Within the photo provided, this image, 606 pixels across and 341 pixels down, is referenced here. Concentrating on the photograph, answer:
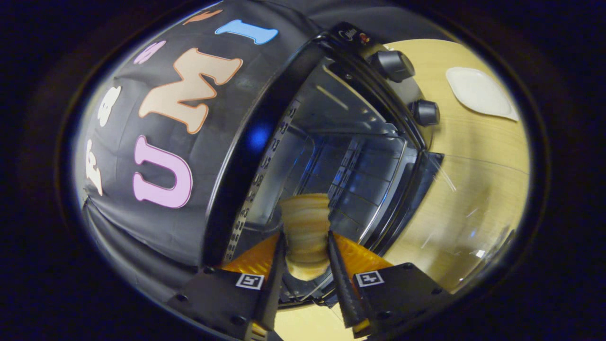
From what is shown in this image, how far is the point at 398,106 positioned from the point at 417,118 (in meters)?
0.034

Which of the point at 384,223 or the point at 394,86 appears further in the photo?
the point at 384,223

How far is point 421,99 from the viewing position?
105 mm

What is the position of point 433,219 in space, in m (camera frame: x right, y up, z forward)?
(0.142, -0.054, 0.123)

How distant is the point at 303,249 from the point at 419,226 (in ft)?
0.440

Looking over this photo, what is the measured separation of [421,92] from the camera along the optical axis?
10.7 centimetres

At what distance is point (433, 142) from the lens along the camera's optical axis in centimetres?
14.9

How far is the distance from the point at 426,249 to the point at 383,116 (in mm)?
167

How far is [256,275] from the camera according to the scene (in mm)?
64

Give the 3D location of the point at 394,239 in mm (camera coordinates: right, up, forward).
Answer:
(104, -84, 147)

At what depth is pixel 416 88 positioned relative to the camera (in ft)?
0.332

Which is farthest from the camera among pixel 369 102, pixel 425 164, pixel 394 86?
pixel 425 164

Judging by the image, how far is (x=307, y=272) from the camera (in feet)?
0.341

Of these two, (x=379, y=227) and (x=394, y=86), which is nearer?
(x=394, y=86)

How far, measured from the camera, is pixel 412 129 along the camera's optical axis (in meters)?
0.116

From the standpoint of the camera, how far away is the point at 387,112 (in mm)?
107

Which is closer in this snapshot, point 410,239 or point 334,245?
point 334,245

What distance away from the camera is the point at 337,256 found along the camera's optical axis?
94 mm

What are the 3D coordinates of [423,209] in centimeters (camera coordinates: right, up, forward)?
(13.6, -4.4, 13.8)

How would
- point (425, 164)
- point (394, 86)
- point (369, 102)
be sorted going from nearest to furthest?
point (394, 86), point (369, 102), point (425, 164)

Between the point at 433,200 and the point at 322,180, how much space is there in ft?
0.619

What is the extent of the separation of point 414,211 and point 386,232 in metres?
0.042

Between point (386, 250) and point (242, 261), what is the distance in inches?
6.25
